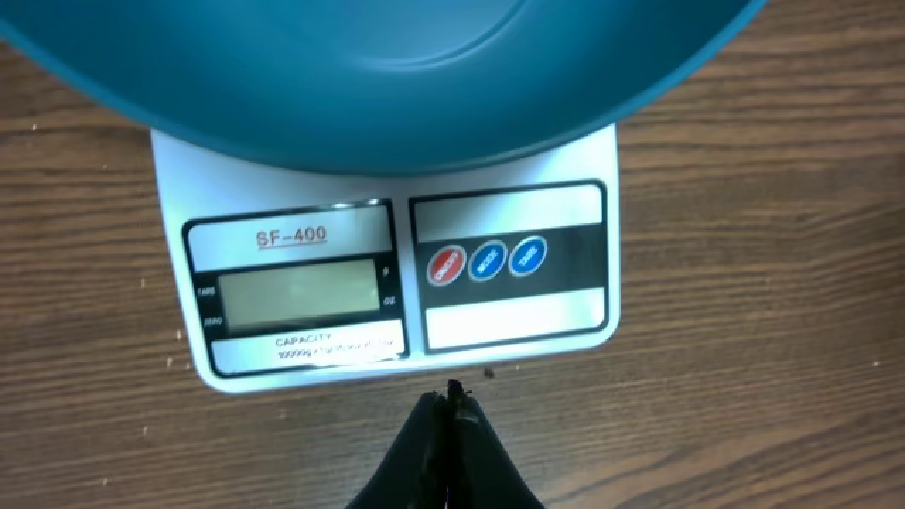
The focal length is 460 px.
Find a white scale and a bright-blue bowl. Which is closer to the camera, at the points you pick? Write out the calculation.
White scale: at (357, 276), depth ≈ 15.5 cm
Bright-blue bowl: at (369, 86), depth ≈ 13.1 cm
Compare the depths: 13.1 < 15.5
Closer to the camera: bright-blue bowl
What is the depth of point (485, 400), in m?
0.182
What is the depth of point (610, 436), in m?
0.187
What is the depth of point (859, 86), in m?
0.187
